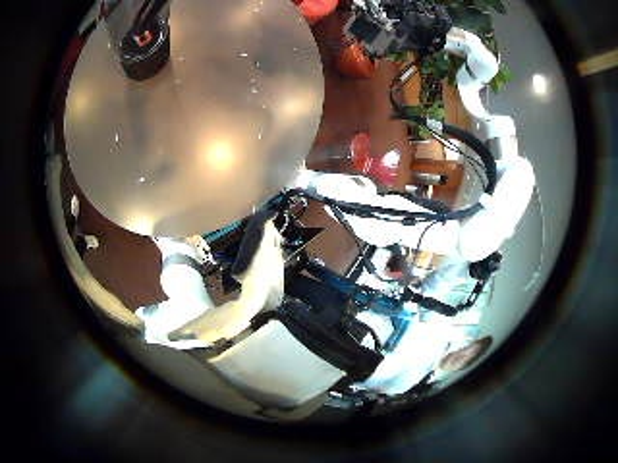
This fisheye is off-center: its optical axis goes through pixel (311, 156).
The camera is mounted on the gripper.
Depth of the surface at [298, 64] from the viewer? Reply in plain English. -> Maybe 18.4 in.
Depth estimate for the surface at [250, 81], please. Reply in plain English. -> About 14.0 in.
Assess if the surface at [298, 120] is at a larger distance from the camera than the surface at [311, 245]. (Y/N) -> N
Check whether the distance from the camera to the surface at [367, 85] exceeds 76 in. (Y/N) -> Y
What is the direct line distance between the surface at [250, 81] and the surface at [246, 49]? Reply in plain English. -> Roughly 4.1 in.
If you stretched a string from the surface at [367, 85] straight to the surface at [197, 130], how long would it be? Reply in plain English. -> Roughly 119.7 in in a straight line.
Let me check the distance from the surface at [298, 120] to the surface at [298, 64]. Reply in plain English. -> 8.2 in or so.
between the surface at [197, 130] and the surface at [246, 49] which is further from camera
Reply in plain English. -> The surface at [246, 49] is deeper.
